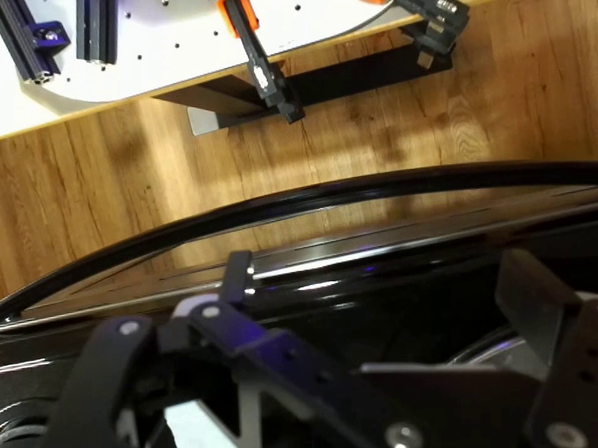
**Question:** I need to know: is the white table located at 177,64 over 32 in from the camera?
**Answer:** No.

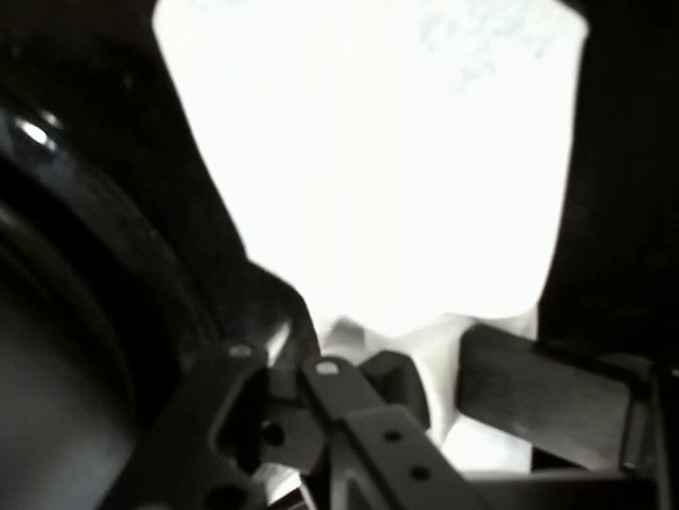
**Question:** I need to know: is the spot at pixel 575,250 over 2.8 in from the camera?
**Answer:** Yes.

